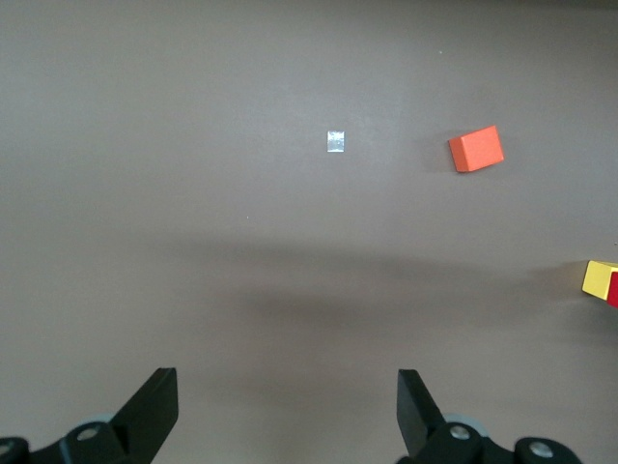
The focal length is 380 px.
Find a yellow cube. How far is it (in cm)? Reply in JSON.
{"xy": [600, 271], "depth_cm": 55.0}
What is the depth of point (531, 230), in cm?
56.5
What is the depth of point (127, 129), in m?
0.55
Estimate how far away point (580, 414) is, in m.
0.61
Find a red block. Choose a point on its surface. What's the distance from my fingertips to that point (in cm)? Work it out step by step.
Where the fingertips would meet: pixel (288, 377), depth ≈ 16.4 cm
Red block: pixel (475, 150), depth ≈ 50.4 cm
Ahead = object depth − fingertip depth = 50.4 − 16.4 = 34.0 cm
Right of the fingertips ≈ 23.2 cm
Down from the fingertips ≈ -17.8 cm
Total distance = √(ahead² + right² + down²) = √(34.0² + 23.2² + (-17.8)²) = 44.8 cm
